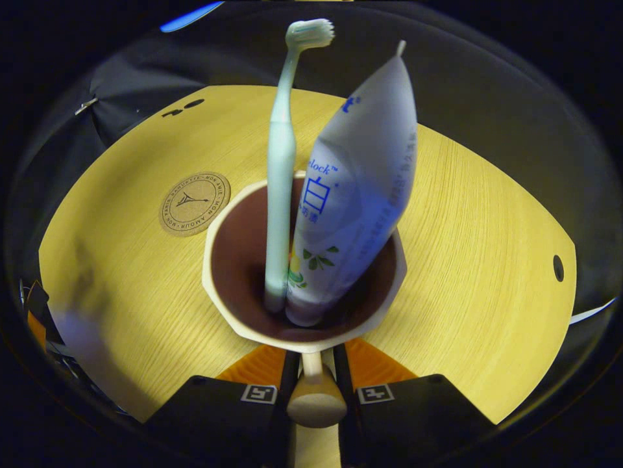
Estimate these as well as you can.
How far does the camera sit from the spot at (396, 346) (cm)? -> 13.4 centimeters.
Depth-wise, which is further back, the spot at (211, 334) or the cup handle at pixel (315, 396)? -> The spot at (211, 334).
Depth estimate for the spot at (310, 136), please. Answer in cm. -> 25.4 centimeters.
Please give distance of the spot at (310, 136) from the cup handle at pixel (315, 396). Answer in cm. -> 29.4 centimeters.
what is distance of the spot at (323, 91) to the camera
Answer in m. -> 0.330 meters.
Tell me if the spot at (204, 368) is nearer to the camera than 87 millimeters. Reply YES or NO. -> NO.
